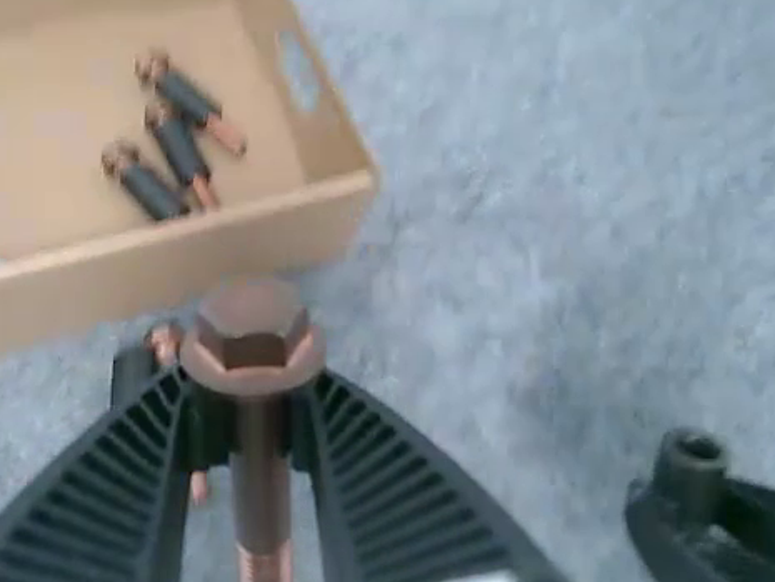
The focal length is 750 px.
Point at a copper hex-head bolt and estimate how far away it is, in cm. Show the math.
Position in the image: (197, 107)
Edge pixels: (142, 58), (244, 154)
Size in the image = √((244 − 142)² + (154 − 58)²) = 140 px
Physical size ≈ 7.5 cm
Depth = focal length × physical size / size in the image = 750 × 7.5 / 140 = 40.2 cm
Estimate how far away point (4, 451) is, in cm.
31.3
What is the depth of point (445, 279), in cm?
38.2
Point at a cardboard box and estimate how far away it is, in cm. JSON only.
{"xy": [5, 32], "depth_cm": 41.2}
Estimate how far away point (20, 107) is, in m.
0.39
